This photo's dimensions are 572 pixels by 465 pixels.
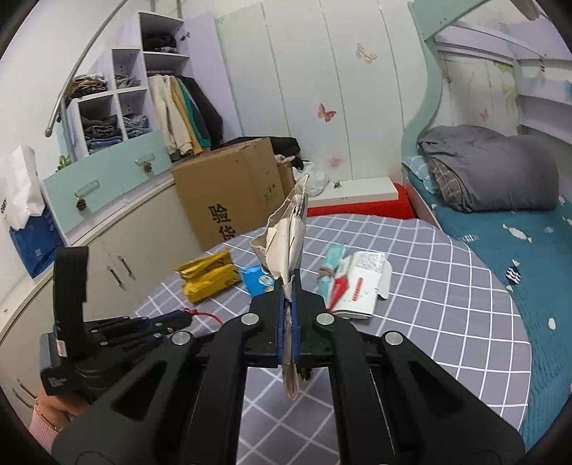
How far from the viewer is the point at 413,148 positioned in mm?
1253

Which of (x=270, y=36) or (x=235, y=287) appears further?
(x=270, y=36)

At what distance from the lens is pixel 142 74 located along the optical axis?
2.820 ft

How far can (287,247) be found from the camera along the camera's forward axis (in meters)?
0.125

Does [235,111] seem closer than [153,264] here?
No

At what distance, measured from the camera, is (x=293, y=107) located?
4.436 ft

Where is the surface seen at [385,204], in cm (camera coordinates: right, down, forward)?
(56.2, -9.0, 116.7)

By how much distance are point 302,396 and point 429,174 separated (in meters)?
1.269

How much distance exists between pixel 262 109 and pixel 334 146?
56.2cm

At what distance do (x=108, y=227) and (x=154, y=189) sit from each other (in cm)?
33.9

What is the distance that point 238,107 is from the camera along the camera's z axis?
1.422 metres

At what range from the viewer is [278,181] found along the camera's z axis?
1187 millimetres

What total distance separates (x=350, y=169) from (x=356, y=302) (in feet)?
4.554

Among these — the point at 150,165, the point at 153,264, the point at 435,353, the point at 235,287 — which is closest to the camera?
the point at 435,353

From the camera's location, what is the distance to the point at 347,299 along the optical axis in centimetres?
21.9

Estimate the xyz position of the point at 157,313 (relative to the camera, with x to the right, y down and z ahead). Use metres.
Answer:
(-0.209, 0.150, 0.287)

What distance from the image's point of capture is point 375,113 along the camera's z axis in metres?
1.242
